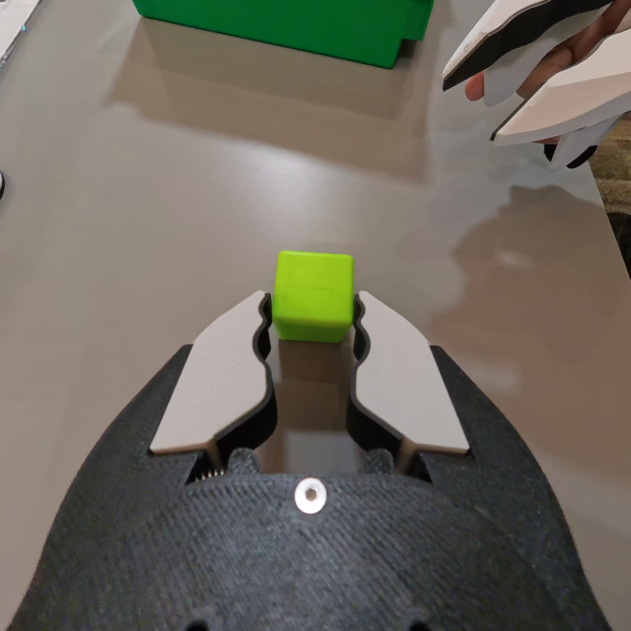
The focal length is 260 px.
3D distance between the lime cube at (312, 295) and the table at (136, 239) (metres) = 0.146
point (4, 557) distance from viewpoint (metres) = 0.131
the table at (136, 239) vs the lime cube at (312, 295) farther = table
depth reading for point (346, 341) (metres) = 0.172
